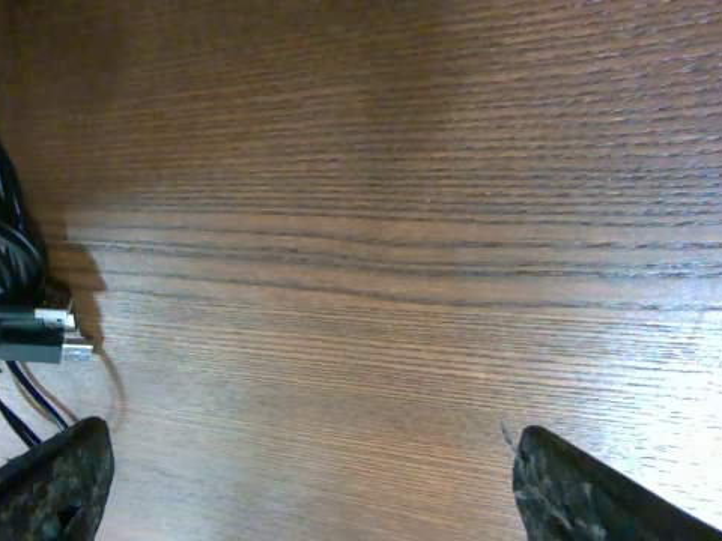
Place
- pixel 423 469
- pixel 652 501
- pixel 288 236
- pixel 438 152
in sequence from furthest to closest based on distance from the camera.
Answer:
pixel 423 469, pixel 288 236, pixel 438 152, pixel 652 501

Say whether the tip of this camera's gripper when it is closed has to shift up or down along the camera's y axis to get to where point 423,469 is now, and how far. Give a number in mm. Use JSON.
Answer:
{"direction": "down", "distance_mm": 45}

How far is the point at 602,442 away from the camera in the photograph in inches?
6.67

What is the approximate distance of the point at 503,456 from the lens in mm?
183

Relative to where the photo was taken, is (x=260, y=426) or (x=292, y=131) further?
(x=260, y=426)

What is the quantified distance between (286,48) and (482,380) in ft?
0.408

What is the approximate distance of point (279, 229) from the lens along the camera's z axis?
167 mm

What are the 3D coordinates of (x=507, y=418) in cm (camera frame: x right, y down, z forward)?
(5.1, 5.2, 17.6)

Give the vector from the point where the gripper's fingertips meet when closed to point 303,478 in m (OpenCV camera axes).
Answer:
(-0.018, 0.060, 0.125)

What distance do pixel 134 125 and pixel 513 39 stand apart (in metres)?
0.124

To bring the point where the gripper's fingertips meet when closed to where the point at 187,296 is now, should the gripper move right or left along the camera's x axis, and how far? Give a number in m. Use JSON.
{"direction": "left", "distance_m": 0.061}

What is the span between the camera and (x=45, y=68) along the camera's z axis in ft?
0.537

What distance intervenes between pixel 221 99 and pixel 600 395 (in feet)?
0.504

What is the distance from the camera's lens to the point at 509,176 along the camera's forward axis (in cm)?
14.0

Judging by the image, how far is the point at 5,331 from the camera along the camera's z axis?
213 mm

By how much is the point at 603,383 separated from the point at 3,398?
305 mm

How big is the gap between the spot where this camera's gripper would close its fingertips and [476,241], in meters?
0.083

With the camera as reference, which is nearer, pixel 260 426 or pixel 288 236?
pixel 288 236

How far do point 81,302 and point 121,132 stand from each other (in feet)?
0.287

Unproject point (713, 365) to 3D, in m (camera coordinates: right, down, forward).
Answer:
(0.101, 0.027, 0.149)

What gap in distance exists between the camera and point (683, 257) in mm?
138

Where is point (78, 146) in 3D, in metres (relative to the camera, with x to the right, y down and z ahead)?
(-0.107, -0.047, 0.175)

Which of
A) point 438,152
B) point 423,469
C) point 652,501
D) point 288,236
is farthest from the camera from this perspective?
point 423,469

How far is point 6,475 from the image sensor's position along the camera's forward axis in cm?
6.4

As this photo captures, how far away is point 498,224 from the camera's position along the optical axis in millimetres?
147

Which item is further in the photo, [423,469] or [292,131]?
[423,469]

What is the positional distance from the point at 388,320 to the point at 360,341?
15mm
